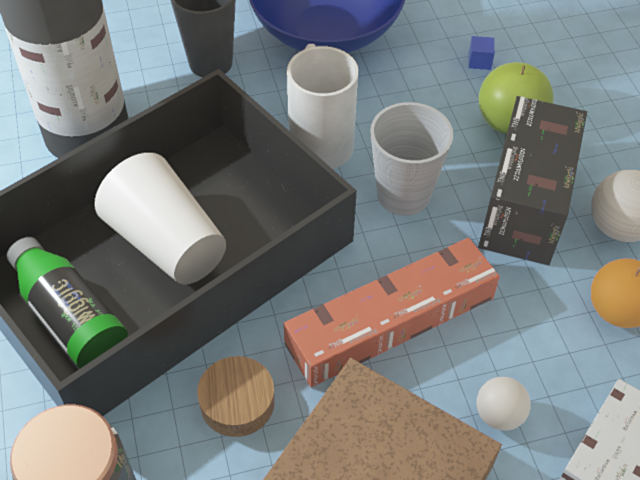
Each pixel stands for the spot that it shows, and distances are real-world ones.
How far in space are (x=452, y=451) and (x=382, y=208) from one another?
0.28m

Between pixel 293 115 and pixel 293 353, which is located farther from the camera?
pixel 293 115

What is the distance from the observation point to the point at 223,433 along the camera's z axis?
744mm

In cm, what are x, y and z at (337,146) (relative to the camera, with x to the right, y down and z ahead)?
(1.7, -9.1, 89.2)

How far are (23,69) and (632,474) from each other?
2.034ft

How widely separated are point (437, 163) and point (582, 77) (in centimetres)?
27.6

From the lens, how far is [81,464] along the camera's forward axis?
1.999 feet

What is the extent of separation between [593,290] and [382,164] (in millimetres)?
214

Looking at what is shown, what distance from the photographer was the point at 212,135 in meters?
0.94

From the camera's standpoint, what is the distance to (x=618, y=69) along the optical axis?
3.298ft

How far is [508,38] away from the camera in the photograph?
3.391 ft

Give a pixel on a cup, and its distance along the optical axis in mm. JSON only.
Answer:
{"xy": [408, 142], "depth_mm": 879}

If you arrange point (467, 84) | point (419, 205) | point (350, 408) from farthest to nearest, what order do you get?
1. point (467, 84)
2. point (419, 205)
3. point (350, 408)

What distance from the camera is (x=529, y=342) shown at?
31.52 inches

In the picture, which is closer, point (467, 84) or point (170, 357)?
point (170, 357)

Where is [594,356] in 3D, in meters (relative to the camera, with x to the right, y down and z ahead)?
(0.237, 0.100, 0.793)

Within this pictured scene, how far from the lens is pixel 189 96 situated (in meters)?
0.88

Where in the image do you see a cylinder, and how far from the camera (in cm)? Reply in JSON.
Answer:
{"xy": [236, 396], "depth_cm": 74.2}

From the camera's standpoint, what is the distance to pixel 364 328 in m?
0.76
